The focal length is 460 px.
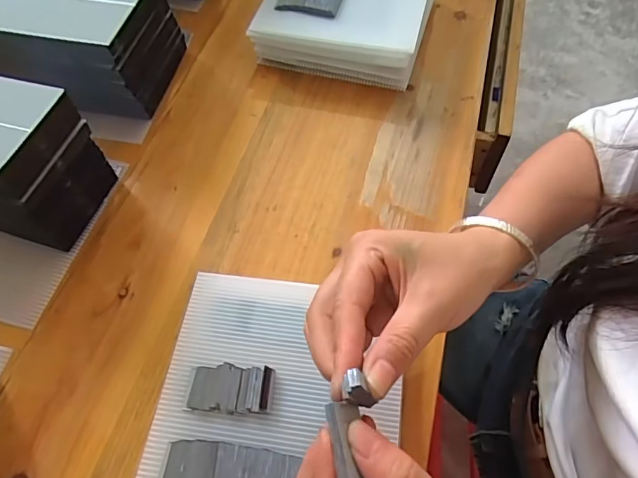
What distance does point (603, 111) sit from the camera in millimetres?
368

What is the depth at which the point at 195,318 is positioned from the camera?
0.347 metres

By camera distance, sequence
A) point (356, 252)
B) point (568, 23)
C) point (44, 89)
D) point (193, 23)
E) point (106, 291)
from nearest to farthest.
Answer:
point (356, 252) < point (44, 89) < point (106, 291) < point (193, 23) < point (568, 23)

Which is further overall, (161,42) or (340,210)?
(161,42)

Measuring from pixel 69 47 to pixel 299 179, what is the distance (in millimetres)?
219

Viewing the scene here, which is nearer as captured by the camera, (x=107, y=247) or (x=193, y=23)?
(x=107, y=247)

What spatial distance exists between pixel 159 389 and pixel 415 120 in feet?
1.059

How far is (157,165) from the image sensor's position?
42.5 centimetres

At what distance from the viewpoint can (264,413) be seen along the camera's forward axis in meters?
0.306

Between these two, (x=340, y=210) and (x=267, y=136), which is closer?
(x=340, y=210)

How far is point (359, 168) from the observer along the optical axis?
1.381 ft

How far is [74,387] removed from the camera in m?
0.337

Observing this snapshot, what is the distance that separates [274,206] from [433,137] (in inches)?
6.50

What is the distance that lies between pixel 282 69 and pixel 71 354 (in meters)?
0.330

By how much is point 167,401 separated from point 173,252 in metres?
0.123

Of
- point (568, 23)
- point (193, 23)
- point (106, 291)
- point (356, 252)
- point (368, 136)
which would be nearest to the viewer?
point (356, 252)

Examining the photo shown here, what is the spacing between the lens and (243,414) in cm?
30.8

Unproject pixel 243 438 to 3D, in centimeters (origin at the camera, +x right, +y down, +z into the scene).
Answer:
(-4.8, 12.6, 30.0)

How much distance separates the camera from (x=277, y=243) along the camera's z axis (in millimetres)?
390

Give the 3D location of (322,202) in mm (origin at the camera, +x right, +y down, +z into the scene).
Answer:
(3, -33, 404)

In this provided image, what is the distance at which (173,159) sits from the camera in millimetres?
427

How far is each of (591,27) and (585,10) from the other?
7.6cm

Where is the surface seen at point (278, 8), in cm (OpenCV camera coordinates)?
(-4.0, -23.0, 44.8)
